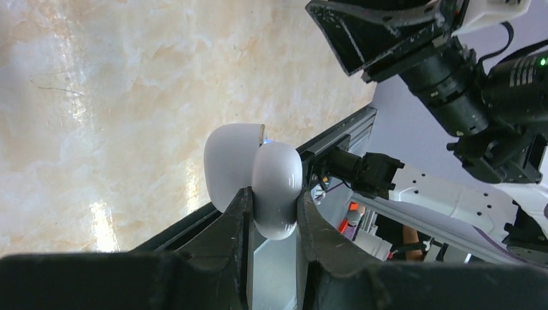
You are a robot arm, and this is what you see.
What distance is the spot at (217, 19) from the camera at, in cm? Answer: About 28.1cm.
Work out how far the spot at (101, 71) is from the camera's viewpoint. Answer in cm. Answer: Around 21.1cm.
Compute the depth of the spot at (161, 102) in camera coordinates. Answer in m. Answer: I'd estimate 0.262m.
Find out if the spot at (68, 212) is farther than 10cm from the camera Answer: Yes
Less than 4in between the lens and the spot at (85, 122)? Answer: No
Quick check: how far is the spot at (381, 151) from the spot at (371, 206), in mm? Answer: It's about 179mm.
